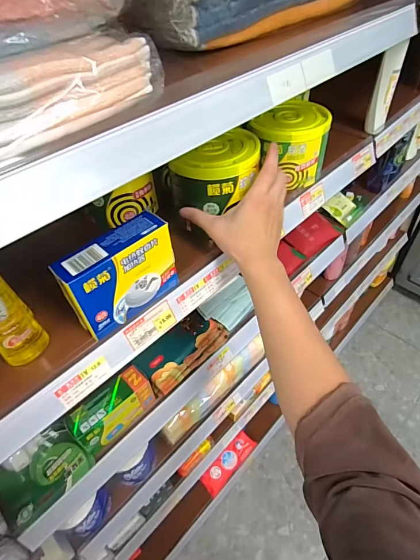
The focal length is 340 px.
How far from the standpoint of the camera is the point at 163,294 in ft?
1.469

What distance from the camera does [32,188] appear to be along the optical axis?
25.4 cm

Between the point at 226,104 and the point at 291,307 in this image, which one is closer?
the point at 226,104

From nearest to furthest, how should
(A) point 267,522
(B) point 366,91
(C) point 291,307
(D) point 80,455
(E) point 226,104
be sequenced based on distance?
(E) point 226,104 < (C) point 291,307 < (D) point 80,455 < (B) point 366,91 < (A) point 267,522

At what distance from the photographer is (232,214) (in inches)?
17.99

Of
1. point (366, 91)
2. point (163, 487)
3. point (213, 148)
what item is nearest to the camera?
point (213, 148)

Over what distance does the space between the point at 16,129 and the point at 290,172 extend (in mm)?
439

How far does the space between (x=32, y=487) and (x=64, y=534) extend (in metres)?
0.291

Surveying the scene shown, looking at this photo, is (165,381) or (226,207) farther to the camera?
(165,381)

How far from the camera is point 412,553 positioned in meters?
0.248

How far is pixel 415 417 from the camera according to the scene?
171.9 centimetres

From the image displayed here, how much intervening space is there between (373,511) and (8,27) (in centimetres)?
47.2

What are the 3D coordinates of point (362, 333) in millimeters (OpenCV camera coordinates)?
(920, 322, 2059)

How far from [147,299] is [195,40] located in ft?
1.011

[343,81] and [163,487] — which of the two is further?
[163,487]

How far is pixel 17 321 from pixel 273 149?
1.221ft

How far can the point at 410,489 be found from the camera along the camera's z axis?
0.295 m

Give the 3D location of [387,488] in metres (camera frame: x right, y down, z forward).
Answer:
(0.155, 0.182, 0.297)

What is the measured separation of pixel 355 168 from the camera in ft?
2.251

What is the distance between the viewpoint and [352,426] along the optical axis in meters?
0.336

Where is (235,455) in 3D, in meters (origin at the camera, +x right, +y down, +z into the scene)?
(0.102, 0.713, 1.382)

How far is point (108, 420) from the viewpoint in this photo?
53.5 cm

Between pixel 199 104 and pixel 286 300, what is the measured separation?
0.236 m
